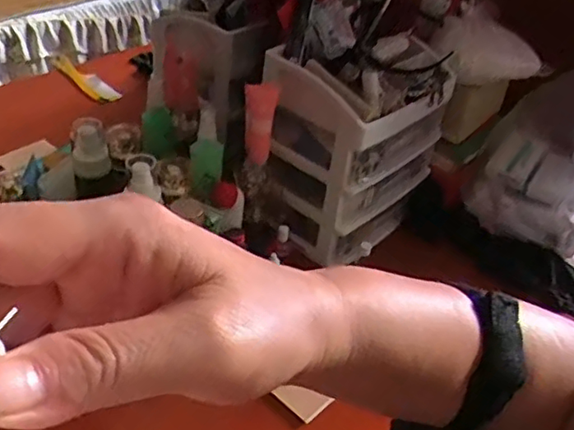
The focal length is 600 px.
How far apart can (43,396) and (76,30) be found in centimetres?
249.6

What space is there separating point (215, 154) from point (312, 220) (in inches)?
7.48

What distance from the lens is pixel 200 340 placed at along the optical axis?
0.154 metres

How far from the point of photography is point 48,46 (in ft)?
7.468

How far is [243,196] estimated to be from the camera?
762 mm

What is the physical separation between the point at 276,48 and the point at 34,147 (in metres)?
0.486

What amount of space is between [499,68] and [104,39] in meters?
1.999

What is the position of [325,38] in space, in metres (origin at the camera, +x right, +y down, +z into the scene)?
(0.050, -0.231, 0.778)

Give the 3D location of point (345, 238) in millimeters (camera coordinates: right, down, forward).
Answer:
(84, 34, 854)

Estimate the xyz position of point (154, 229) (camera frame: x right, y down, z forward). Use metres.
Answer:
(-0.037, 0.004, 0.167)

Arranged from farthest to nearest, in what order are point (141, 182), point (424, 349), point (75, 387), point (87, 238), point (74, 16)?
point (74, 16) > point (141, 182) > point (424, 349) > point (87, 238) > point (75, 387)

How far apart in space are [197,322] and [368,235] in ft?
2.466

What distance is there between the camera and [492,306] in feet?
0.896

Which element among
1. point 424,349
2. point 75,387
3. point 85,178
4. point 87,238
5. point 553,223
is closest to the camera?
point 75,387

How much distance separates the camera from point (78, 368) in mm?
139

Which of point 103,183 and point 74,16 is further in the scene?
point 74,16

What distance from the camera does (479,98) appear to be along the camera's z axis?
98.4cm

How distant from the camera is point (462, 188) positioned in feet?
3.139

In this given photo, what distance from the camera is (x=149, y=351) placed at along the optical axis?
0.147m

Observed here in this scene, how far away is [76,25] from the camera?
236.7cm

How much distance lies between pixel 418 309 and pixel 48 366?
0.151 metres

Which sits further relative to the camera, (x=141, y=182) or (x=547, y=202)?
(x=547, y=202)

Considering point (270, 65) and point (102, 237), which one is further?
point (270, 65)
